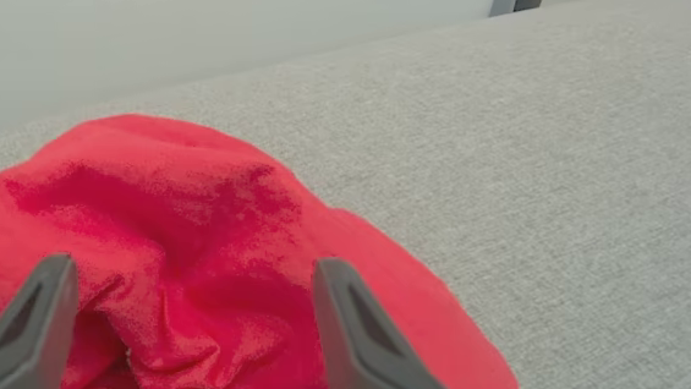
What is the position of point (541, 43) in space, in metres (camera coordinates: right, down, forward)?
(0.133, -0.107, 0.488)

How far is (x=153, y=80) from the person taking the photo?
0.78 metres

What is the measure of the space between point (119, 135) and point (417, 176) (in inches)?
7.42

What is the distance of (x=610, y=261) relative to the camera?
0.30m

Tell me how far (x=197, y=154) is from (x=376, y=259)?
60 millimetres

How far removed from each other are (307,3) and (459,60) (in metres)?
0.49

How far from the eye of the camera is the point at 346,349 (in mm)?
92

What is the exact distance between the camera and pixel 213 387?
161mm

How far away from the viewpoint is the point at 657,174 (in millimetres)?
361

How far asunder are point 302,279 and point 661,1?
0.52 m

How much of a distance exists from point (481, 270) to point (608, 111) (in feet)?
0.58

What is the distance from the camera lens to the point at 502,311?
0.27m

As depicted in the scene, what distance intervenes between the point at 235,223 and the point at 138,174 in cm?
3.1

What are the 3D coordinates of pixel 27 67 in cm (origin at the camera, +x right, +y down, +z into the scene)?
(-37.4, -15.6, 66.0)

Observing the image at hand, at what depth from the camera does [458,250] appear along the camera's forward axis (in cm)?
29.1

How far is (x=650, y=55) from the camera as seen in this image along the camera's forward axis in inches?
19.02

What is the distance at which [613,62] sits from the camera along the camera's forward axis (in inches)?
18.42

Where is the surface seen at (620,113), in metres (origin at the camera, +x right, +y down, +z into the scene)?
(0.155, -0.047, 0.410)
